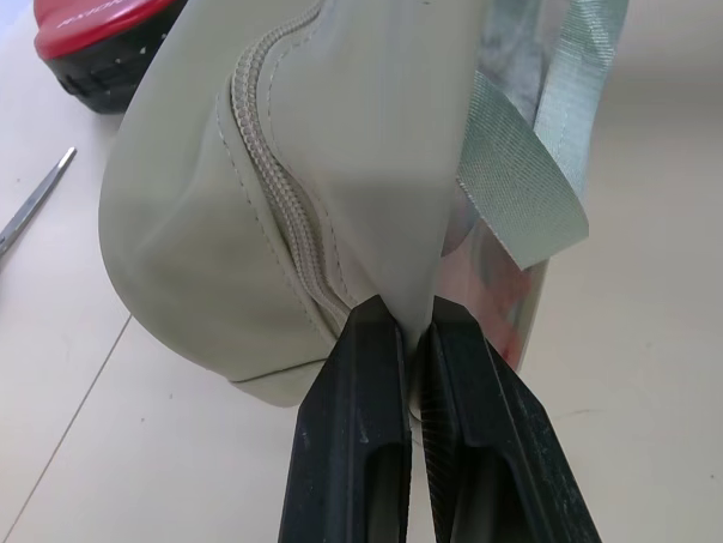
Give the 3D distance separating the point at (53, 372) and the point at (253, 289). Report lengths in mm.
230 mm.

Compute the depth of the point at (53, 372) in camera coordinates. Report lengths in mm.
275 mm.

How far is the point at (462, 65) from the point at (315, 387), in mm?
54 mm.

